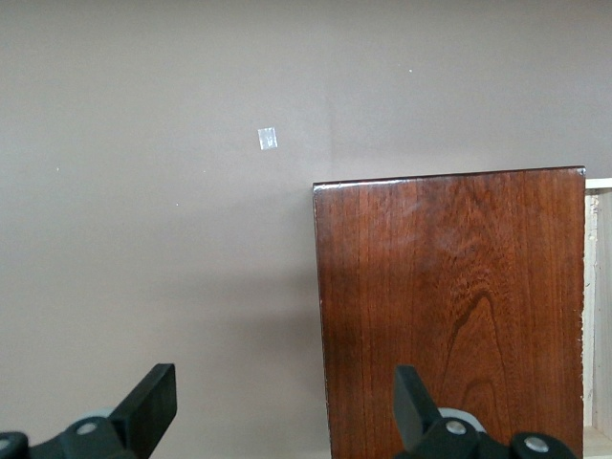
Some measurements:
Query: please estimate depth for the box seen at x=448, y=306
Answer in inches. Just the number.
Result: 13.9
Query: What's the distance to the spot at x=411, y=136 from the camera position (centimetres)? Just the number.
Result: 54.1
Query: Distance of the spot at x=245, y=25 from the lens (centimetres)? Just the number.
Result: 52.3
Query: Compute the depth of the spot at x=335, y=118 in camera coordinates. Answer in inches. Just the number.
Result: 21.2
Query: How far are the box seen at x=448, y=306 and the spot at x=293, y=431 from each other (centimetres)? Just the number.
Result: 37.6
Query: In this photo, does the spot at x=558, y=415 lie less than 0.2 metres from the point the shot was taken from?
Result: No.
